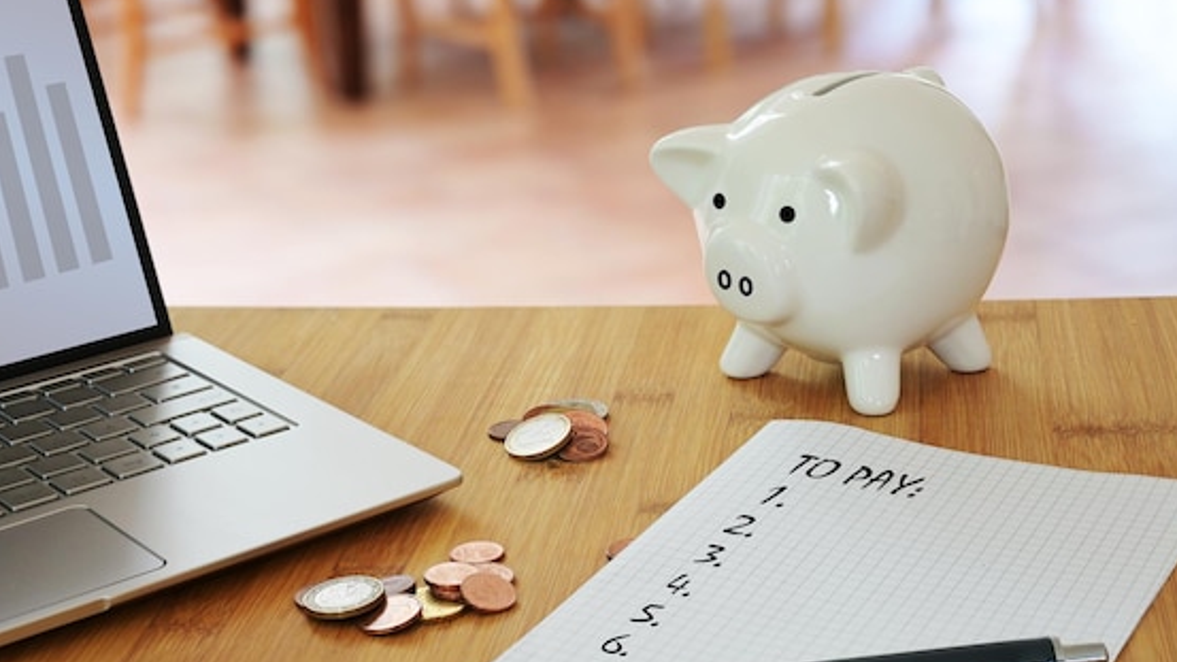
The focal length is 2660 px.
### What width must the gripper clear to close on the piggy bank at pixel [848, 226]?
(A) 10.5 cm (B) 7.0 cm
(A)

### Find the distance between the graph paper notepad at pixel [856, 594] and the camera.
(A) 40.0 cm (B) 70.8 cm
(B)

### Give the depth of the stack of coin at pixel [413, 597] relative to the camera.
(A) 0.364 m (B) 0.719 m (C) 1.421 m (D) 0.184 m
(B)

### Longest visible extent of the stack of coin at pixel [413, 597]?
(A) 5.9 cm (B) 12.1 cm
(A)

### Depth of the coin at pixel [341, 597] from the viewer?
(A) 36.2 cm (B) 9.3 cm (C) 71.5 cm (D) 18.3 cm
(C)

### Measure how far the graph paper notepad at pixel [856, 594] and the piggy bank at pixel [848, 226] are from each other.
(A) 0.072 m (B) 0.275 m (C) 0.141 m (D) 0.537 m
(C)

